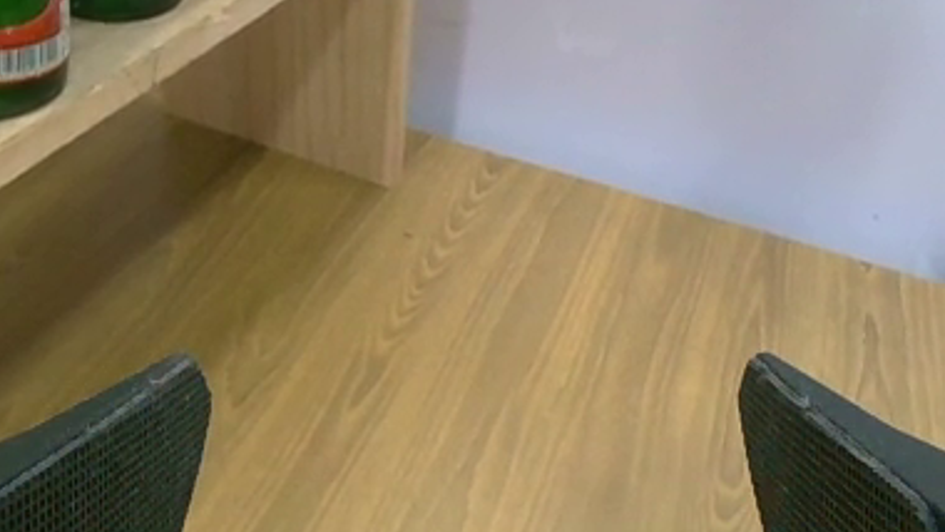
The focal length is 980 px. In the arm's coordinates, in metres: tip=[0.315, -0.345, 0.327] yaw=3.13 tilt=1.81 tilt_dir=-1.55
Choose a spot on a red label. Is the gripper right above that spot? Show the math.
Red label: pixel (31, 50)
Where the gripper would land: below the image
Error right in the image ≈ -0.156 m
Error up in the image ≈ 0.202 m
Image right, in the arm's axes = (cos(yaw), sin(yaw)) = (cos(3.13), sin(3.13)) = (-1.000, 0.012)
Image up, in the arm's axes = (-sin(yaw), cos(yaw)) = (-0.012, -1.000)
Move = error right · image right + error up · image up = -0.156 · (-1.000, 0.012) + 0.202 · (-0.012, -1.000) = (0.154, -0.204) m
New position = tip + move = (0.315, -0.345) + (0.154, -0.204) = (0.469, -0.549) m
Distance to move = √(0.154² + (-0.204)²) = 0.256 m
Lined up (within 0.02 m)? 0.256 ≥ 0.02, so no
